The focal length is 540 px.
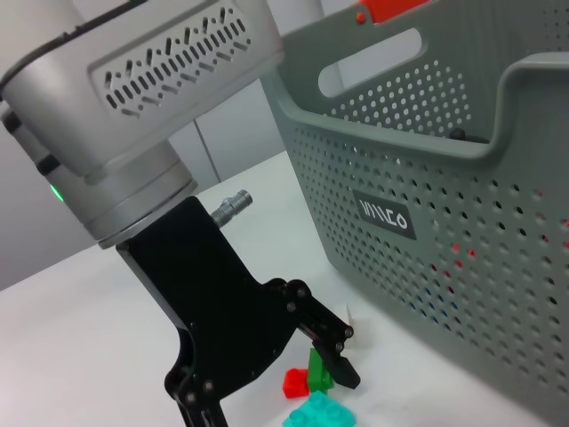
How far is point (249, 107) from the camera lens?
2.673 ft

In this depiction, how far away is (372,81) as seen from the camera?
47.1cm

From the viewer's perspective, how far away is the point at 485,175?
21.8 cm

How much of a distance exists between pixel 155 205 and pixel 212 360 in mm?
79

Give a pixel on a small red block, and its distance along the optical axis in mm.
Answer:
[295, 383], 347 mm

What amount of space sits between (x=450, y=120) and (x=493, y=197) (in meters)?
0.310

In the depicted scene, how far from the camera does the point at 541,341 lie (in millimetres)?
240

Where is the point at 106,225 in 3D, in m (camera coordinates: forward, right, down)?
(0.227, -0.077, 0.004)

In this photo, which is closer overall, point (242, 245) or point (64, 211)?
point (242, 245)

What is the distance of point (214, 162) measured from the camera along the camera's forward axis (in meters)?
0.825

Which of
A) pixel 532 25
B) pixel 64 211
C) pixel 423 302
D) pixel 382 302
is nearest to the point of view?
pixel 423 302

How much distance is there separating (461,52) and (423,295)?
275mm

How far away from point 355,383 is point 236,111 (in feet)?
1.831

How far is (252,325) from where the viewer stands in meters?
0.261

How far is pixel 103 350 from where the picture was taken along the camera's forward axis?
18.67 inches

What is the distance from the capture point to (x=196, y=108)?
213mm

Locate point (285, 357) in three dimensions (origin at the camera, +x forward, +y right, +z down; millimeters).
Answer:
(388, -3, 101)

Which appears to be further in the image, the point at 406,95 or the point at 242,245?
the point at 242,245
